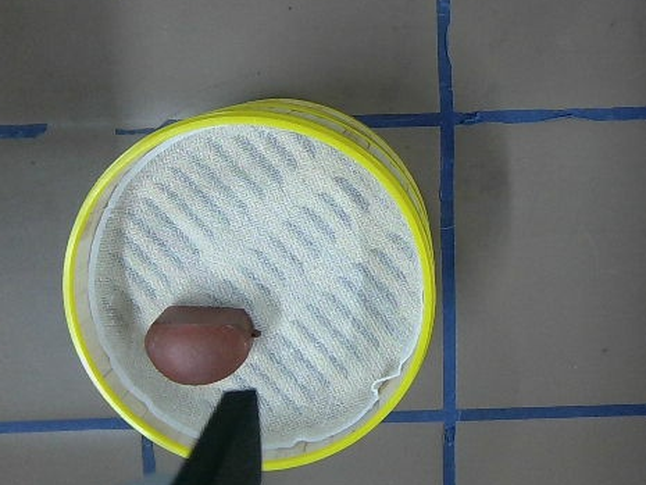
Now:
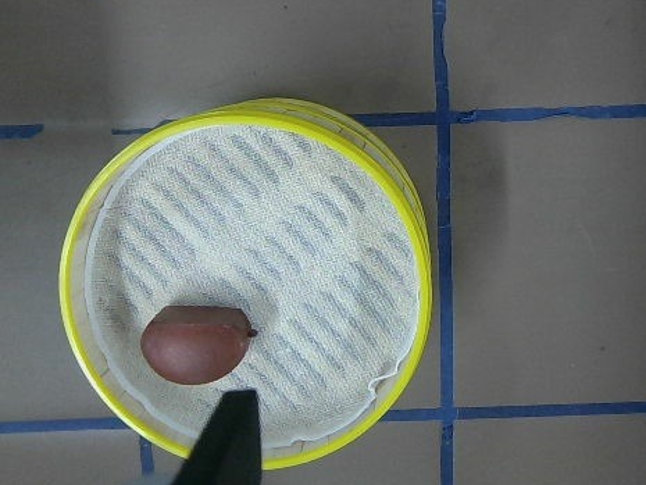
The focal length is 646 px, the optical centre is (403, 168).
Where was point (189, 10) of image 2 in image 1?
[193, 10]
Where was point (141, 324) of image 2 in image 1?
[144, 324]
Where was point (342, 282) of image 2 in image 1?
[345, 284]
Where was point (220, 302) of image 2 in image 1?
[222, 302]
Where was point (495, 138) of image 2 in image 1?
[498, 139]
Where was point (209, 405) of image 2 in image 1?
[211, 405]
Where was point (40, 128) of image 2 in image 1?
[44, 128]
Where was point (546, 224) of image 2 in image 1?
[549, 226]
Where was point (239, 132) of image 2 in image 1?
[243, 133]
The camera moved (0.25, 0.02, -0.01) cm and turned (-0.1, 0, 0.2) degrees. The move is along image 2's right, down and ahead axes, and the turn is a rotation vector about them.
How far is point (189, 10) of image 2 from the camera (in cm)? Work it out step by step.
Match in image 1: (193, 10)
Lens distortion: small
With the camera's turn undone = (193, 10) rotated by (0.1, 0, -0.2) degrees = (192, 10)
Shift in x = 192 - 189 = 3 px, too small to triangulate
Estimated depth ~ 47.2 cm
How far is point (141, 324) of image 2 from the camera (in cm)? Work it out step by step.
Match in image 1: (144, 324)
Lens distortion: small
With the camera's turn undone = (144, 324) rotated by (0.1, 0, -0.2) degrees = (145, 324)
Shift in x = 145 - 141 = 4 px, too small to triangulate
Estimated depth ~ 41.3 cm
